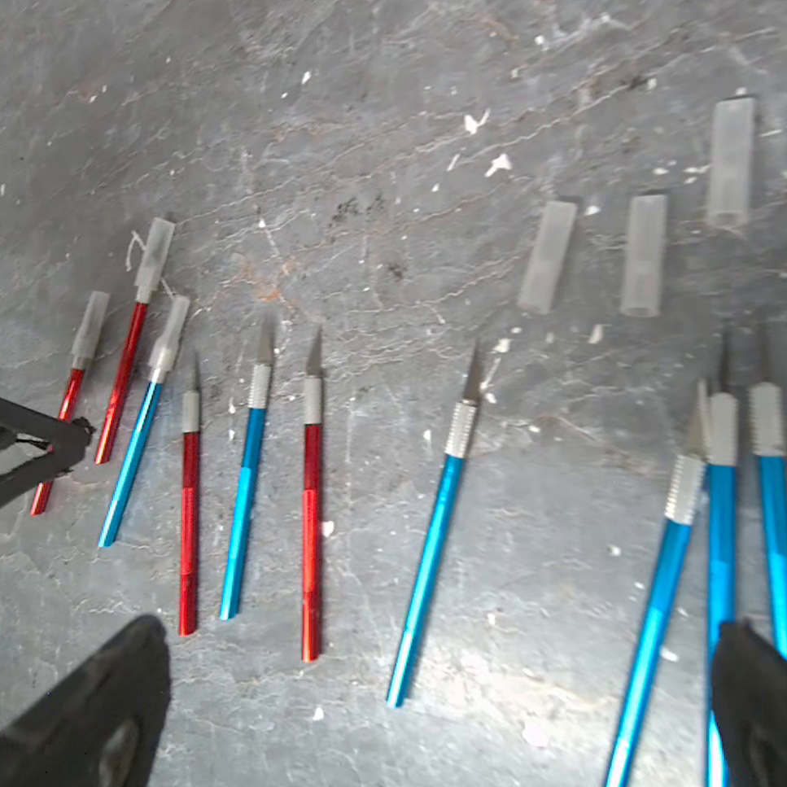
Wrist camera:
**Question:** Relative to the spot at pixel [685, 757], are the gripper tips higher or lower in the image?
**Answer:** higher

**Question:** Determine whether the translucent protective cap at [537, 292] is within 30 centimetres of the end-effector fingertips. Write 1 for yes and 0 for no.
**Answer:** 1

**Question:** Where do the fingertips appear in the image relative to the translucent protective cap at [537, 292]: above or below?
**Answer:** below

